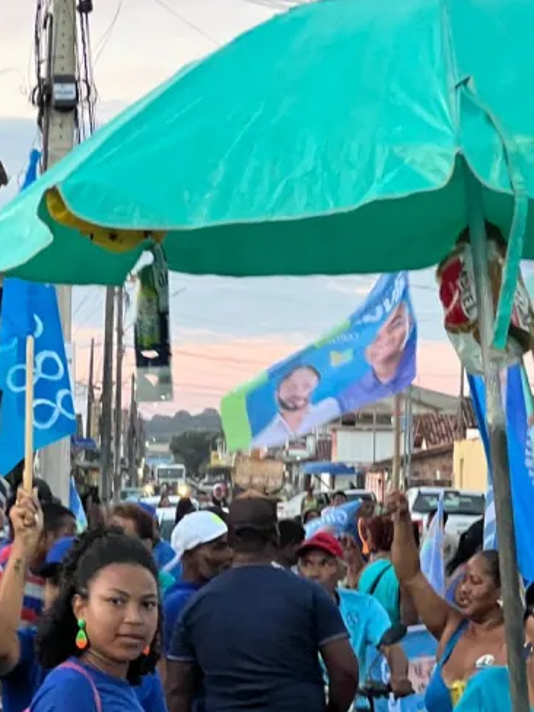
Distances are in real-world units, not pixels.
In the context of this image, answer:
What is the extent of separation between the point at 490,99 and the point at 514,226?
0.26m

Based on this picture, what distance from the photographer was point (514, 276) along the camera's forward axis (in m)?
4.34

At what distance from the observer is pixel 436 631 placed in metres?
9.92

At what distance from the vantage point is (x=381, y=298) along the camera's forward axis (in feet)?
41.0

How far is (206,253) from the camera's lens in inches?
239

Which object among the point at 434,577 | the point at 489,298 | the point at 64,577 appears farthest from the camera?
the point at 434,577

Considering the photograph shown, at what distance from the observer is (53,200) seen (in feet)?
14.5

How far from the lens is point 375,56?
4.18 metres

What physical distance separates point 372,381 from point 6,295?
2686 mm

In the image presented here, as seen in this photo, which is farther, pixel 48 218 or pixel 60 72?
pixel 60 72

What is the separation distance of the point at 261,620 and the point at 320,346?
18.7 ft

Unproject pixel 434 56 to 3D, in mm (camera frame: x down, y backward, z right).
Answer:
(-627, -4132, 350)

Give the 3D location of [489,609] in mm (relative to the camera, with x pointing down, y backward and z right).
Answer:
(1024, -7887, 901)

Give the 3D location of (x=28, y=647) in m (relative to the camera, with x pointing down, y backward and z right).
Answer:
(1.18, -7.92, -0.97)

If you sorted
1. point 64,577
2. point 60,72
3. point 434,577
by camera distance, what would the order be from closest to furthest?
point 64,577, point 434,577, point 60,72

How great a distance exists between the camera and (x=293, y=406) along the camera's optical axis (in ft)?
42.9

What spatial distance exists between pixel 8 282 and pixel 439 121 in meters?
6.78

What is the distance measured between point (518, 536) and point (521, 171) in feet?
12.8

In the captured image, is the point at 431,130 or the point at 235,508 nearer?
the point at 431,130

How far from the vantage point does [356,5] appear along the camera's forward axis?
4481 mm

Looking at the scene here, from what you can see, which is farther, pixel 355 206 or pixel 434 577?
pixel 434 577

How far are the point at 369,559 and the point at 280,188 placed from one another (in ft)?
40.6

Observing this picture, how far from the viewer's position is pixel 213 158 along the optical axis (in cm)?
413
